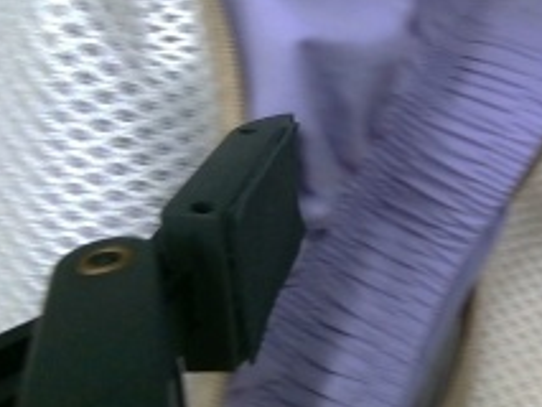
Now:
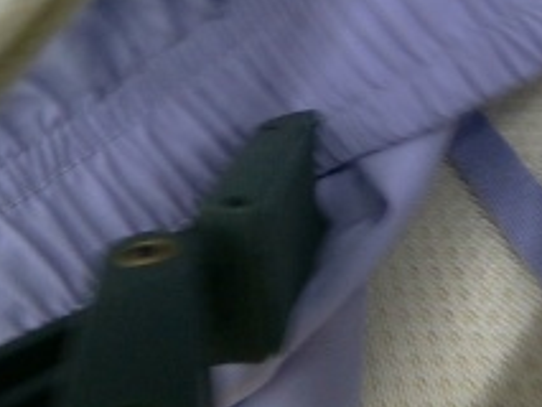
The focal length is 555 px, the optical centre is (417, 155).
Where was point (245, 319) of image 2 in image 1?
on the gripper
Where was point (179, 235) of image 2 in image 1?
on the gripper
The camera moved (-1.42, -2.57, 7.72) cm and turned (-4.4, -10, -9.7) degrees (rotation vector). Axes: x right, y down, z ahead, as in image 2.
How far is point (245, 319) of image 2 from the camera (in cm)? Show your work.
Same point in image 1: it moves with the camera, so can't triangulate
Depth by eye ≈ 7.5 cm
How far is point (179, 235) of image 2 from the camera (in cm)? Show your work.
Same point in image 1: it moves with the camera, so can't triangulate
Depth by eye ≈ 7.1 cm
